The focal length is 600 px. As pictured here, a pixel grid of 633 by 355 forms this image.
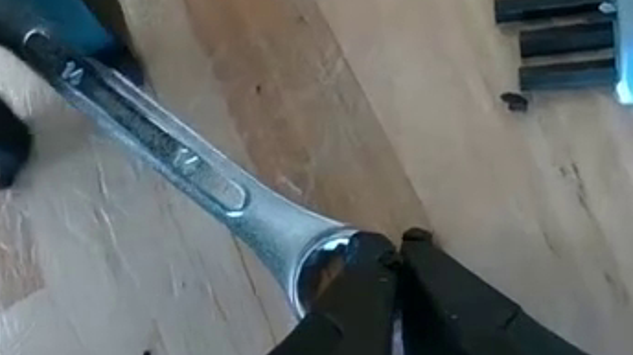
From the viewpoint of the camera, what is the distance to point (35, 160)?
0.468 feet

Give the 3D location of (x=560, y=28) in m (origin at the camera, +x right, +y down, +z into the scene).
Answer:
(0.045, -0.028, 0.107)

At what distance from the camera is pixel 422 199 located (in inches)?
4.52

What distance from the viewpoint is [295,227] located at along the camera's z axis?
114 millimetres

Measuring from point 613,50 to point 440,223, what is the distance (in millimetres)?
44

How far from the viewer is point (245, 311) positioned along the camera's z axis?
12.1 cm

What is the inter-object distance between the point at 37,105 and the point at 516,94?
0.359 feet

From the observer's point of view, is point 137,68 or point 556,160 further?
point 137,68

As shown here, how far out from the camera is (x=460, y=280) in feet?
0.279

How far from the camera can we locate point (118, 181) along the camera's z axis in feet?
0.440

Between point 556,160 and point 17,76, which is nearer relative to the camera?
point 556,160

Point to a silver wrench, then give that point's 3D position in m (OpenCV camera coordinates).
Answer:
(153,137), at (-0.034, -0.009, 0.126)

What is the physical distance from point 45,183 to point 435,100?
0.091m

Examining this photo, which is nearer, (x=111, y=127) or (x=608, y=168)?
(x=608, y=168)

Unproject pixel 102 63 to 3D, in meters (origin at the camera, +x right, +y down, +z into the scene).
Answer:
(-0.047, -0.025, 0.133)

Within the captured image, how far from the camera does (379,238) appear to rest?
0.352 ft

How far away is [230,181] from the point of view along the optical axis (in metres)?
0.121
